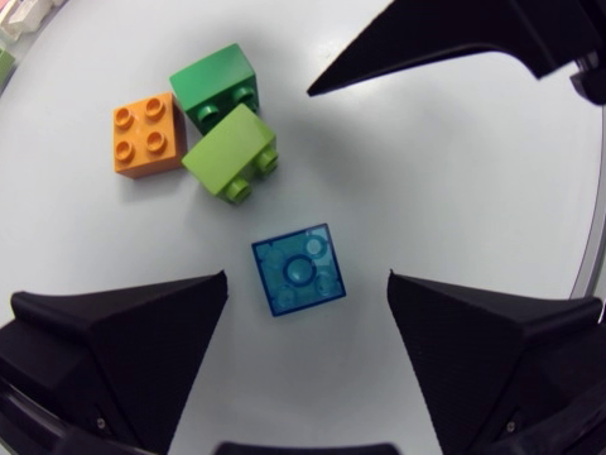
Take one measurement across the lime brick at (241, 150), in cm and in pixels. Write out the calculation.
Real span ≈ 3.1 cm
Edges: (205, 187), (265, 126)
Span in pixels = √((265 − 205)² + (187 − 126)²) = 86 px
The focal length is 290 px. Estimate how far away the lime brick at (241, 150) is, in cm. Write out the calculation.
Distance from the camera = focal length × real span ÷ span in pixels = 290 × 3.1 ÷ 86 = 10.5 cm
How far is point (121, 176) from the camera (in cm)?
12.3
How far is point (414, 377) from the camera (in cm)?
13.1
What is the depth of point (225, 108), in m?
0.110
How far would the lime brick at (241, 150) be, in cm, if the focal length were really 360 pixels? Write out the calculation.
Distance from the camera = focal length × real span ÷ span in pixels = 360 × 3.1 ÷ 86 = 13.0 cm
